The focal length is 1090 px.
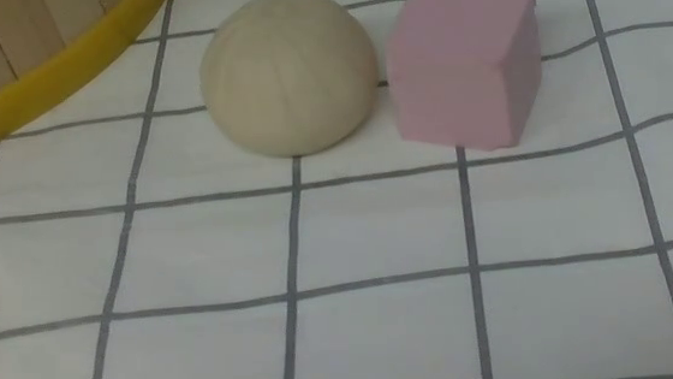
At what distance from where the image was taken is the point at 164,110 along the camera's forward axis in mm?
352

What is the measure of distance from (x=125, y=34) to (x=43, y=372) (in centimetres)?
13.2

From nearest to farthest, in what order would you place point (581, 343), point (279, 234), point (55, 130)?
1. point (581, 343)
2. point (279, 234)
3. point (55, 130)

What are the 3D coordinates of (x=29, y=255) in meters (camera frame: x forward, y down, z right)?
(0.322, 0.019, -0.087)

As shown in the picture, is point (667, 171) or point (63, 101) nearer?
point (667, 171)

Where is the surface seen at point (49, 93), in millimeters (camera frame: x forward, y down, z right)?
(362, -31, -92)

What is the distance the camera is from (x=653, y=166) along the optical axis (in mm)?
293

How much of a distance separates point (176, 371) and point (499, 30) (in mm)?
125

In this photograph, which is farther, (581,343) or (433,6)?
(433,6)

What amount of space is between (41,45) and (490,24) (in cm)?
14.6

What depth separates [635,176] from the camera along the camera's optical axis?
0.956ft

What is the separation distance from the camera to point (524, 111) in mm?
313

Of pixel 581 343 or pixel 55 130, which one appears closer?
pixel 581 343

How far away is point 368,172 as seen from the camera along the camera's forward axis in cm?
31.4

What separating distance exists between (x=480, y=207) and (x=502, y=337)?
0.044 m

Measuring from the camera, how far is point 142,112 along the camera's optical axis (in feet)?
1.161

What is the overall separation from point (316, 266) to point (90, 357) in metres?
0.062

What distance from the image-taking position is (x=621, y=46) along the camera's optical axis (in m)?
0.328

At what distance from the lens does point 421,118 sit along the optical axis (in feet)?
1.030

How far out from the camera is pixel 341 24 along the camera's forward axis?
0.321 metres

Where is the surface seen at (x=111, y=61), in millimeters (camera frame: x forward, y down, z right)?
(376, -43, -76)

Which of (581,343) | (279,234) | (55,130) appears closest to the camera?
(581,343)

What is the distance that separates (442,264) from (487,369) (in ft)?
0.117
